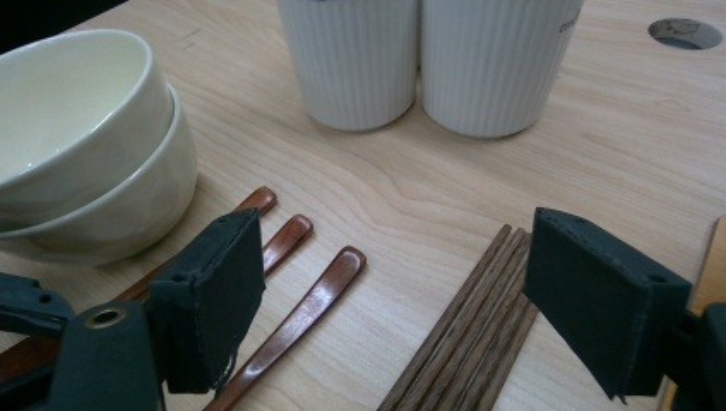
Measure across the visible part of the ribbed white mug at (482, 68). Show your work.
Physical size ≈ 7.7 cm
Edge pixels: (422, 68), (557, 68)
Size in the image = 557 - 422 = 135 px
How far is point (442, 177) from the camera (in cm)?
23.2
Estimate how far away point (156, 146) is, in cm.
17.6
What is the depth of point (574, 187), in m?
0.217
